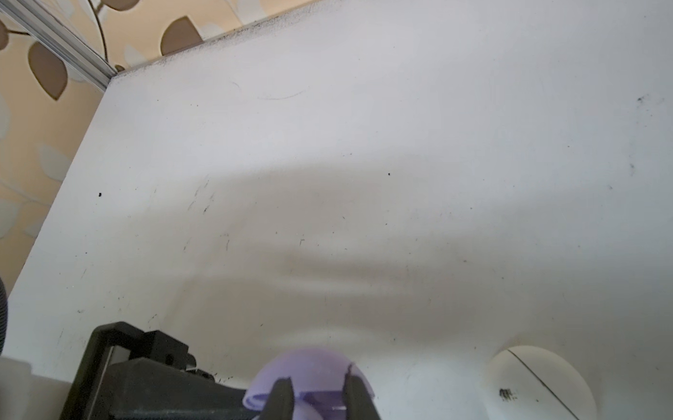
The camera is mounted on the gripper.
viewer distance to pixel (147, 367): 12.9 centimeters
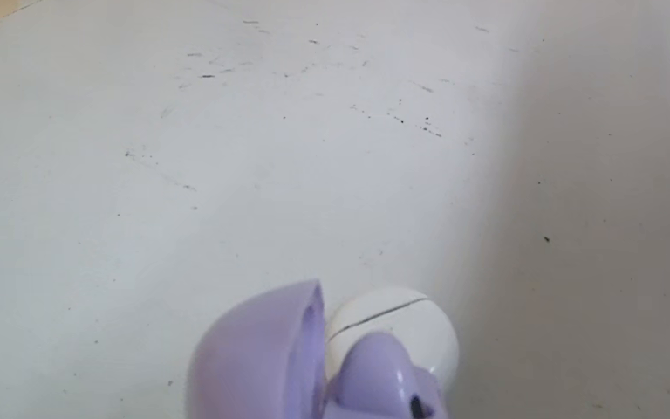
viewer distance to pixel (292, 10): 51.4 centimeters
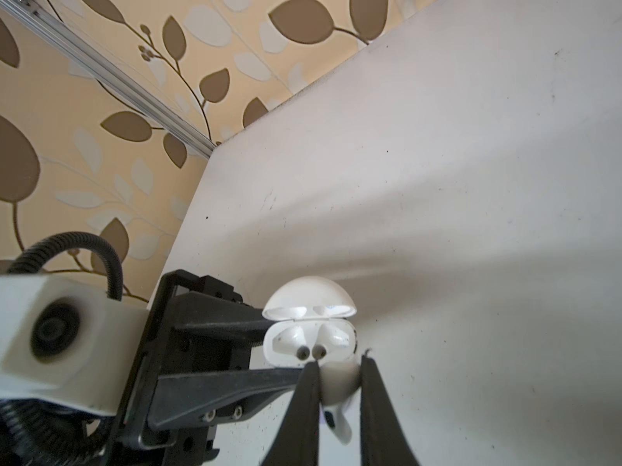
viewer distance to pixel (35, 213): 52.1 centimeters
